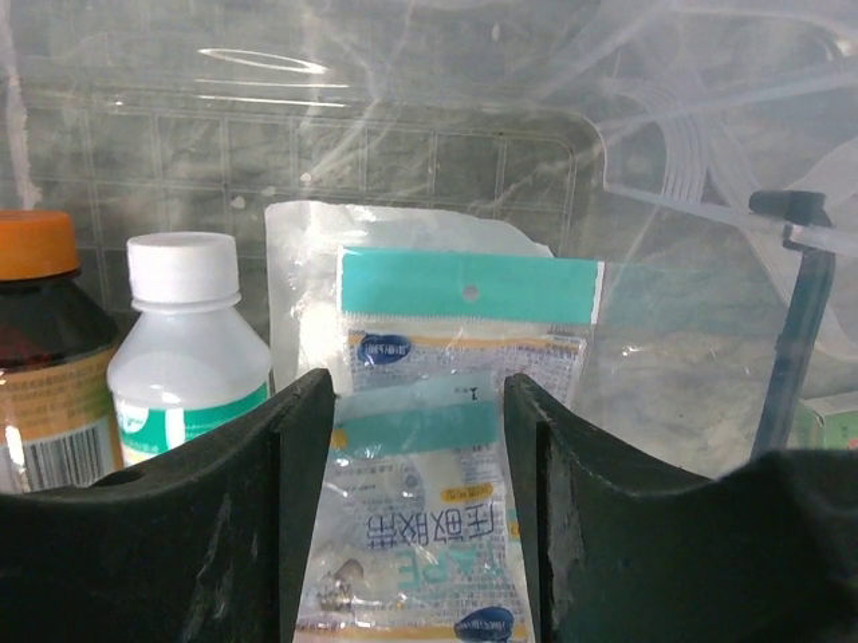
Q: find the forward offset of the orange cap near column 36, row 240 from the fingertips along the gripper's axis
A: 2.6 centimeters
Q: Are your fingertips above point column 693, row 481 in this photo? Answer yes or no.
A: yes
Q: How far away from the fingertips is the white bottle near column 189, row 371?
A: 6.6 centimeters
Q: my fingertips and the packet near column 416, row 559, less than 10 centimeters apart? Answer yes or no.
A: yes
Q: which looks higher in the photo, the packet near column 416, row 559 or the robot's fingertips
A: the robot's fingertips
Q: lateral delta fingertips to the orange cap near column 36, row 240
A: 10.8 centimeters to the left
